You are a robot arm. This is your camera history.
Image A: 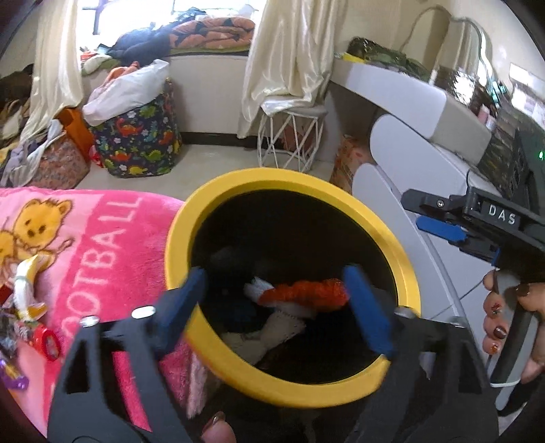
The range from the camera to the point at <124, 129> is seven hundred fifty-seven millimetres.
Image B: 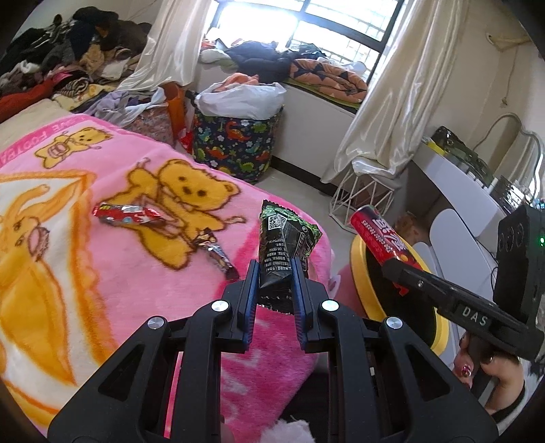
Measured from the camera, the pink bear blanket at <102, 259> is one hundred seventy-seven millimetres away.
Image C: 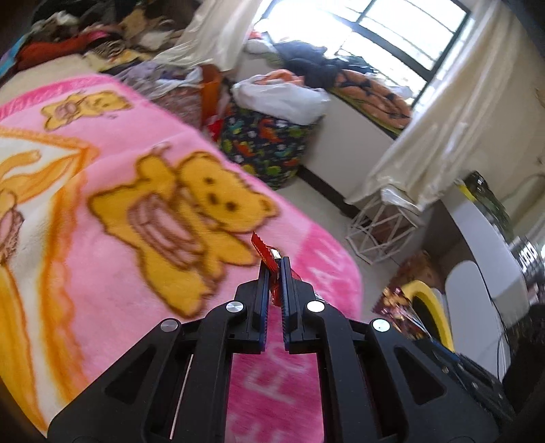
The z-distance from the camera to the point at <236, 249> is two hundred twenty-five millimetres.
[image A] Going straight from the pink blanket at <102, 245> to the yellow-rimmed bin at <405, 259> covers three hundred sixty-nine millimetres.
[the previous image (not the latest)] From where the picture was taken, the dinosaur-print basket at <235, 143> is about one thousand eighty-two millimetres away.
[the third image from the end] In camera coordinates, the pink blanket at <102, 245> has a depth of one hundred eighty-four millimetres.
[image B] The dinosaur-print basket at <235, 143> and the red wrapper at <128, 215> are nine hundred forty-five millimetres apart.
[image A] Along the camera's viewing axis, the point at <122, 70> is six hundred forty-eight millimetres out.
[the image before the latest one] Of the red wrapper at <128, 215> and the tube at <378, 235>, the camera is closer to the tube.
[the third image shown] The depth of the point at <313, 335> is sixty-seven millimetres.
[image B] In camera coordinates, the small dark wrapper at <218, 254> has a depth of two hundred forty-one millimetres.
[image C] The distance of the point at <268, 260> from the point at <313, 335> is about fifty-five millimetres.
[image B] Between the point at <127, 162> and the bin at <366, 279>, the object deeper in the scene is the point at <127, 162>.
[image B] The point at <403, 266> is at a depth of one hundred forty-one millimetres.
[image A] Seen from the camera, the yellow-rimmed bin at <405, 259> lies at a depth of two hundred twenty-three millimetres.
